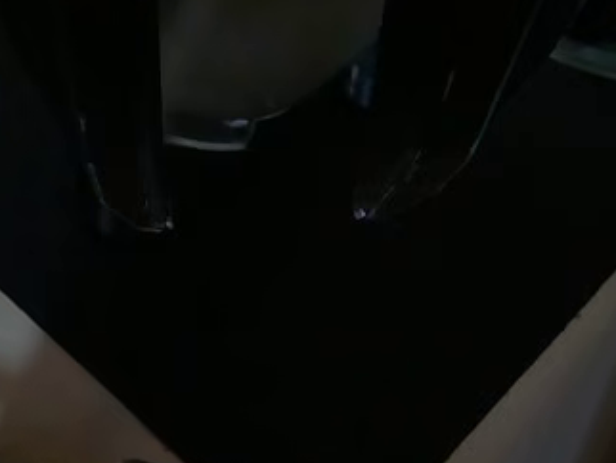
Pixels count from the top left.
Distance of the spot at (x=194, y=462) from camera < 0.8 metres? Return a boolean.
true
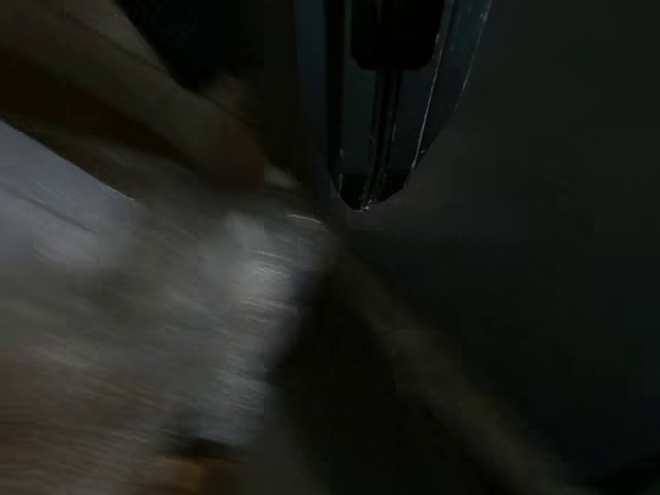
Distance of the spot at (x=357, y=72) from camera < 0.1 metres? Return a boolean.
true
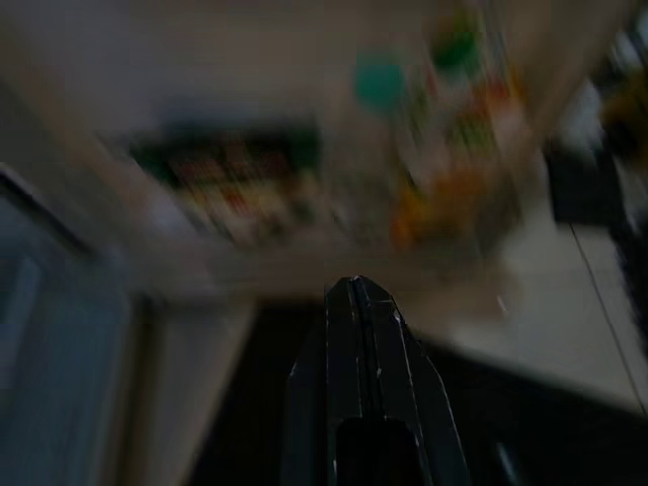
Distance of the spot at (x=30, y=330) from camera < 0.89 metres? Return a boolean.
true
